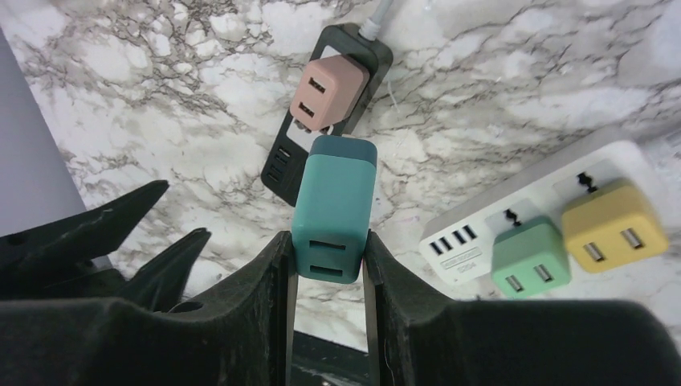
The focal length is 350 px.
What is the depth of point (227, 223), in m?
0.426
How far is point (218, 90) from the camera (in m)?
0.345
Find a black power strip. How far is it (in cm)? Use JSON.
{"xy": [372, 54], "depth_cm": 23.6}
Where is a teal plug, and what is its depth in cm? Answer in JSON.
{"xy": [329, 229], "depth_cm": 11.5}
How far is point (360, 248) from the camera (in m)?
0.118
